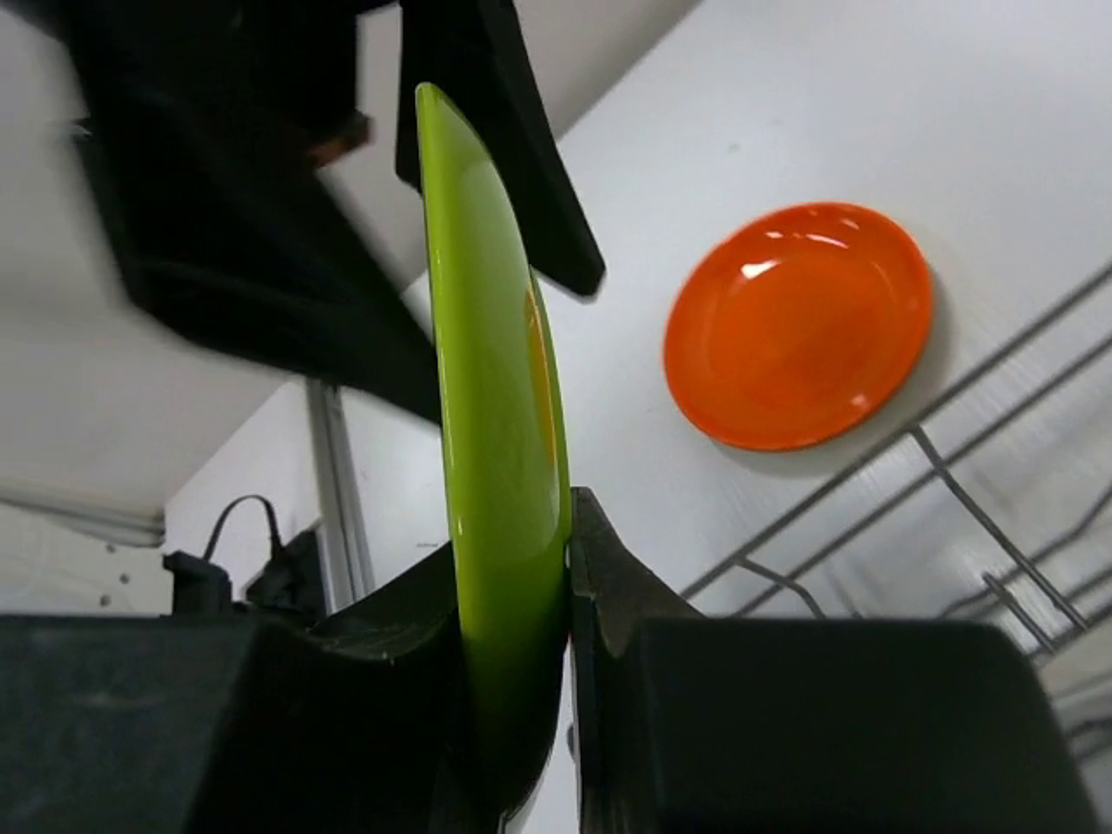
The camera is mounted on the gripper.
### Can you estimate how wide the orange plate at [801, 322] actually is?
149 mm

